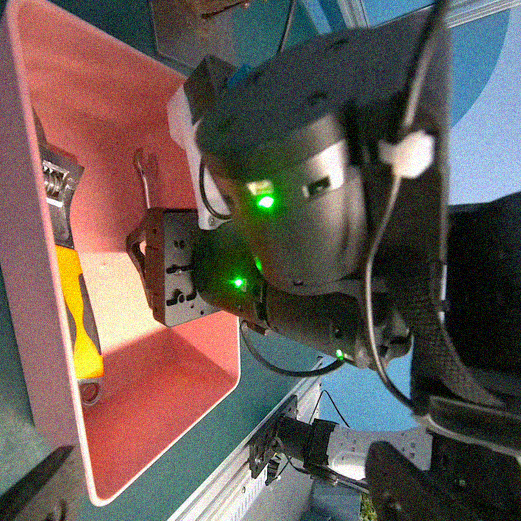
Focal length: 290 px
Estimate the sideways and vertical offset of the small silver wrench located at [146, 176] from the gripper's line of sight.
7.4 cm left / 3.9 cm up
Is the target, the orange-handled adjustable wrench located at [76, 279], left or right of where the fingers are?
Left
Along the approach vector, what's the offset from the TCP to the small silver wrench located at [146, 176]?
~20.8 cm
